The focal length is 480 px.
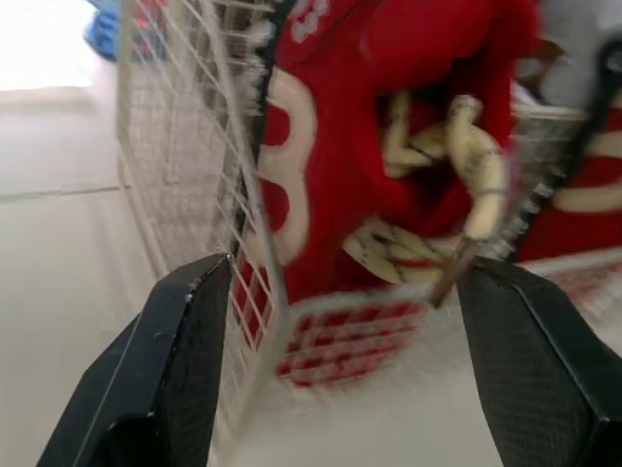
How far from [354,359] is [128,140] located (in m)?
0.18

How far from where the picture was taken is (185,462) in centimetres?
6.8

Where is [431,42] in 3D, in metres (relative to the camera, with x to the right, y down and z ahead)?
(0.025, -0.040, 0.100)

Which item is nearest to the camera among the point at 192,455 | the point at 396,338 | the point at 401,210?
the point at 192,455

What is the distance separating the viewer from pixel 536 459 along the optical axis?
0.229 ft

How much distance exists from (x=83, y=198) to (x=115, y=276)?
6.4 centimetres

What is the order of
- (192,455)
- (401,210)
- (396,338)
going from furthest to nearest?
(396,338) > (401,210) > (192,455)

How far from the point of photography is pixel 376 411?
22.2 cm

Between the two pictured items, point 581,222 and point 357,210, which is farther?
point 581,222

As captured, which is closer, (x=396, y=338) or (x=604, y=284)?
(x=396, y=338)

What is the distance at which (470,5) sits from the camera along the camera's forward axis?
0.10 meters

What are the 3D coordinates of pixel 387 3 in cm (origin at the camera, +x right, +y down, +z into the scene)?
(1.7, -5.0, 10.5)

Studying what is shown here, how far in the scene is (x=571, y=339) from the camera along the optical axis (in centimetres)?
6.7

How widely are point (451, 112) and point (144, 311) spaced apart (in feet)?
0.25

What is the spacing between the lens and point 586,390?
60mm

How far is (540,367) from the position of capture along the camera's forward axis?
0.07 meters

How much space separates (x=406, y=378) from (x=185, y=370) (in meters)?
0.19

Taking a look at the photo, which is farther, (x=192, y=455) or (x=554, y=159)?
(x=554, y=159)

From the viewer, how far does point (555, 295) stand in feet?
0.24

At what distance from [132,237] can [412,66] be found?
20.5 cm

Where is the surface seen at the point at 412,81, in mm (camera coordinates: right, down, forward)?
(22, -33, 105)

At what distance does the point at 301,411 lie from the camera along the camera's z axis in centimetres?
21.2

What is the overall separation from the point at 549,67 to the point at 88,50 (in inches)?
14.64
